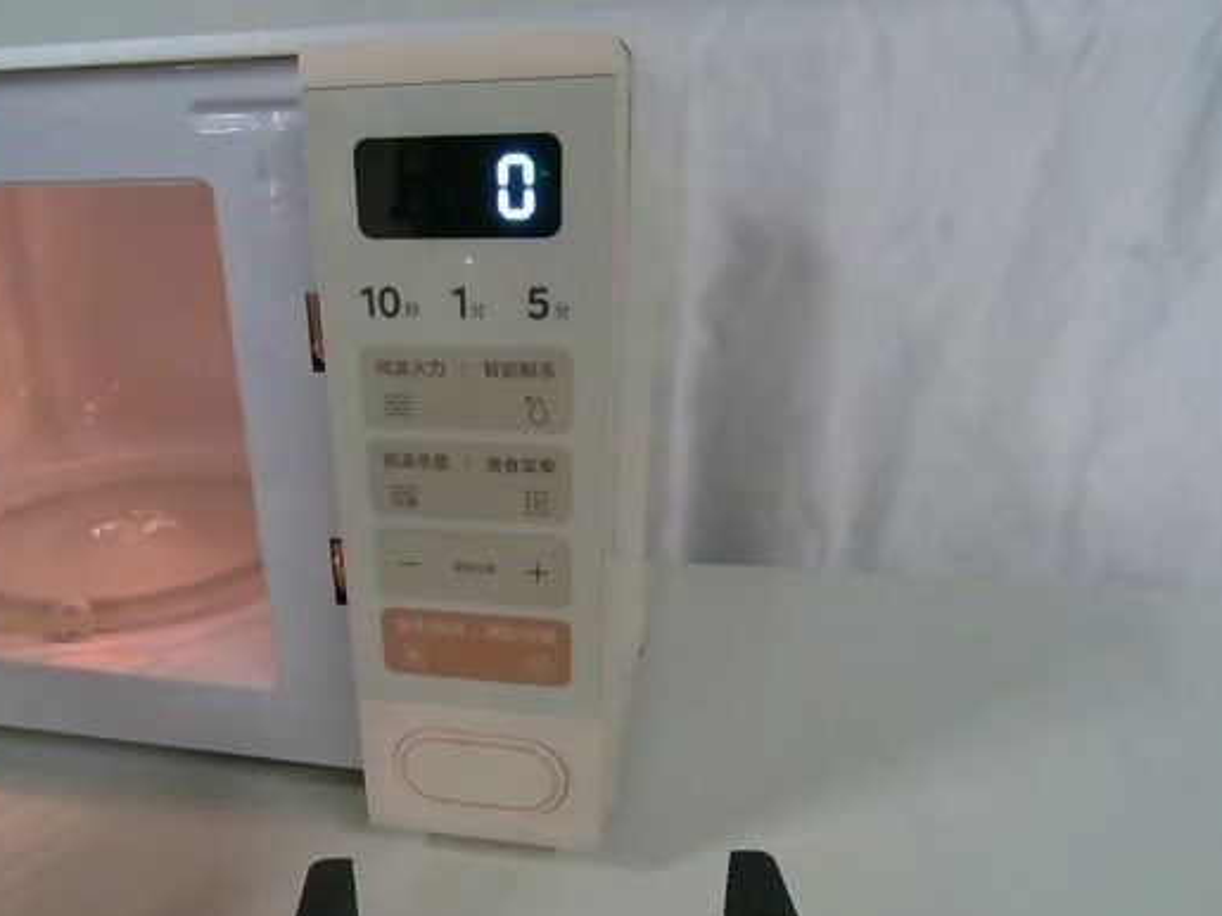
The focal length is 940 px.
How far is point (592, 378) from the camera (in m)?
0.247
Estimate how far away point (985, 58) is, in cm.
50.1
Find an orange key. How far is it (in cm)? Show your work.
Location: (478, 646)
Edges: (383, 638), (572, 654)
Size in pixels = √((572 − 383)² + (654 − 638)²) = 190 px
Physical size ≈ 5.9 cm
Distance = focal length × physical size / size in pixels = 940 × 5.9 / 190 = 29.2 cm
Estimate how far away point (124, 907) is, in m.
0.311
